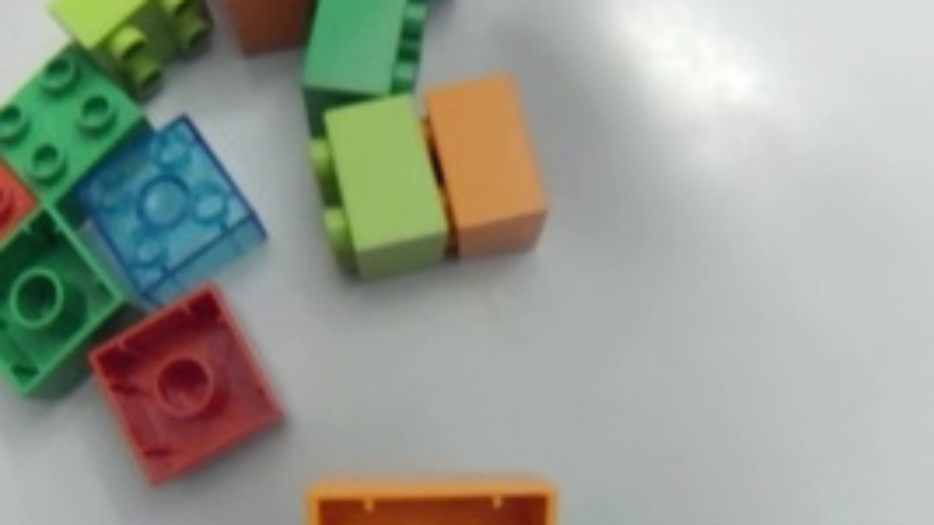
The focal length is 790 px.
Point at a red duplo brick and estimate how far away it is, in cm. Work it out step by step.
Position in the image: (176, 372)
Edge pixels: (115, 418), (250, 351)
Span in the image = √((250 - 115)² + (418 - 351)²) = 151 px
Physical span ≈ 3.2 cm
Depth = focal length · physical span / span in the image = 790 · 3.2 / 151 = 16.7 cm
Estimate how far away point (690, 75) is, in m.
0.20
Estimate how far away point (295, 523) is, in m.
0.18
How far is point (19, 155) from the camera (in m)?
0.16
